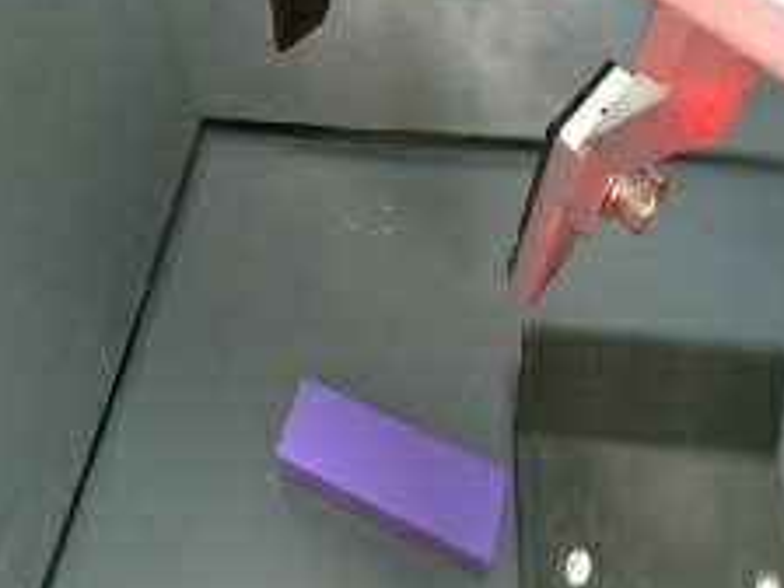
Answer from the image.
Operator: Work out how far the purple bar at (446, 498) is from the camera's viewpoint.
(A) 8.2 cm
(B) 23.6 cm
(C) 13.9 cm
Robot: B
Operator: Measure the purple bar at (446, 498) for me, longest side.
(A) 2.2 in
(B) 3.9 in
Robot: B
